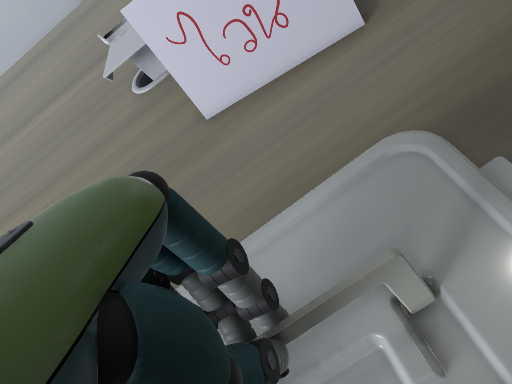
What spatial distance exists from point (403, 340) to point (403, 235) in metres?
0.053

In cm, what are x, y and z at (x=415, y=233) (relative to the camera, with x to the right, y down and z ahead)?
(8.1, 2.1, 21.6)

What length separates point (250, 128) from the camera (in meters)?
0.401

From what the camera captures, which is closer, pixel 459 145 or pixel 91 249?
pixel 91 249

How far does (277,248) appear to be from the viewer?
0.853 ft

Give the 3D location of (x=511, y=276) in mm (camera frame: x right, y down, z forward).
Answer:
(109, 36, 182)

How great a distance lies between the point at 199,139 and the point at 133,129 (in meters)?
0.136

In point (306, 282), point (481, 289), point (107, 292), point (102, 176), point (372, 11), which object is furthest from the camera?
point (102, 176)

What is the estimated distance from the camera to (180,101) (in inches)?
19.83

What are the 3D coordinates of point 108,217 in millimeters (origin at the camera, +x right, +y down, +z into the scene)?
(-37, 6, 109)

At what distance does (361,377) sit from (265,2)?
0.313 meters

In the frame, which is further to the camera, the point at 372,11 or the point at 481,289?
the point at 372,11

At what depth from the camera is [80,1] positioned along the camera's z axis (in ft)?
3.766

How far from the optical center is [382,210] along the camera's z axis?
0.766 ft

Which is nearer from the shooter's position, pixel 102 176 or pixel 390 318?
pixel 390 318

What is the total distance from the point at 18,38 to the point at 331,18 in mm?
1098

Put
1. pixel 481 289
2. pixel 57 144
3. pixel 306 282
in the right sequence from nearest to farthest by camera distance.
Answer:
pixel 481 289, pixel 306 282, pixel 57 144

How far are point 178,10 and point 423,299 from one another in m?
0.320

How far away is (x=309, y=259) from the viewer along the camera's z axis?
243 mm

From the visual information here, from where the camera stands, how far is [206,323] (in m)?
0.111

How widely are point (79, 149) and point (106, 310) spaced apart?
1.805 feet

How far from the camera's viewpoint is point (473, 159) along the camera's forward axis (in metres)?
0.260

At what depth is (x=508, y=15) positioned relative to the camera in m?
0.303
